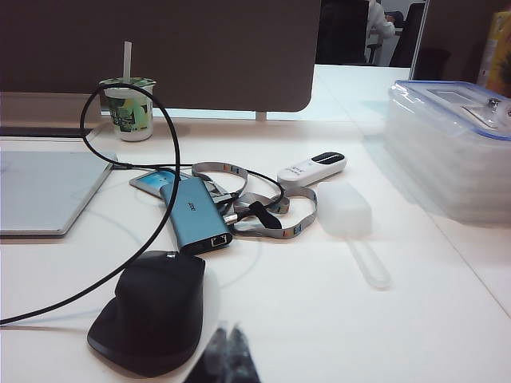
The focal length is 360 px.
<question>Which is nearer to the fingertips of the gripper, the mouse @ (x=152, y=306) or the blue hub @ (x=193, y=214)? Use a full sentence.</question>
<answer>In the comparison of the mouse @ (x=152, y=306) and the blue hub @ (x=193, y=214), the gripper's nearest is the mouse.</answer>
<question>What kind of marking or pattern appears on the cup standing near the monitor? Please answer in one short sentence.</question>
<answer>The cup has a green and white printed design.</answer>
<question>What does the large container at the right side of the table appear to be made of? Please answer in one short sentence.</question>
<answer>It appears to be made of translucent plastic.</answer>
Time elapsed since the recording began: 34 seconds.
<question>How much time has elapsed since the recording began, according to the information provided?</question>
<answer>34 seconds</answer>
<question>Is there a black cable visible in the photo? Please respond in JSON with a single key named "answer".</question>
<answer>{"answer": "yes"}</answer>
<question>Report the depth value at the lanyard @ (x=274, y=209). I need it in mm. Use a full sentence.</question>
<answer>Relative to the camera, the lanyard @ (x=274, y=209) sits at a depth of 435 mm.</answer>
